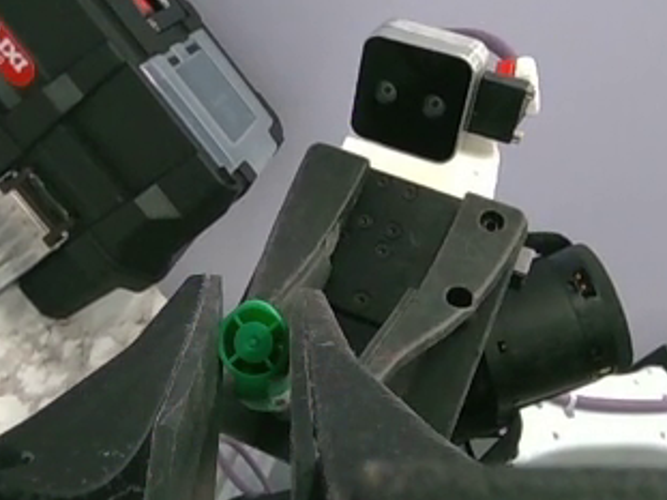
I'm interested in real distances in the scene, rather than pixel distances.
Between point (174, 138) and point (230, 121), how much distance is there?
0.250 ft

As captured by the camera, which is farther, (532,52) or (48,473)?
(532,52)

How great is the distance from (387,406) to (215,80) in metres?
0.623

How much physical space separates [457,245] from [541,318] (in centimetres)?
8.1

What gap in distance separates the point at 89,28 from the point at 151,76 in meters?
0.055

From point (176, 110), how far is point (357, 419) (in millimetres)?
543

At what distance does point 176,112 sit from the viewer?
0.603 m

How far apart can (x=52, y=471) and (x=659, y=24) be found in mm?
711

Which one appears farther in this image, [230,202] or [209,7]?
[209,7]

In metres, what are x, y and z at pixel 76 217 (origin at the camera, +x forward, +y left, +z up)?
(0.614, 0.192, 0.024)

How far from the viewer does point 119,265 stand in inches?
24.62

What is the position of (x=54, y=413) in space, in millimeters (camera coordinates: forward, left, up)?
(87, 29, -17)

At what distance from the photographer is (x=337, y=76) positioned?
753 mm

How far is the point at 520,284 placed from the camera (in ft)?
1.115

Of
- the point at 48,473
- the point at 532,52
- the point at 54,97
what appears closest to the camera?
the point at 48,473

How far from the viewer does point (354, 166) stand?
283mm

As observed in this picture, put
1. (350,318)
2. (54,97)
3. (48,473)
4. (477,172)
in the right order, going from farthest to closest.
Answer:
(54,97) > (477,172) > (350,318) > (48,473)

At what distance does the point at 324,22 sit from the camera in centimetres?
73.5

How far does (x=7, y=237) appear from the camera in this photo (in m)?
0.621

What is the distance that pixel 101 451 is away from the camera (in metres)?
0.076

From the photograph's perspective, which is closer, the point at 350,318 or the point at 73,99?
the point at 350,318

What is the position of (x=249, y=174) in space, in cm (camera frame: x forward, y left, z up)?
(64.5, 6.5, 5.8)

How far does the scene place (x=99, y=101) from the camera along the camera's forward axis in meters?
0.592
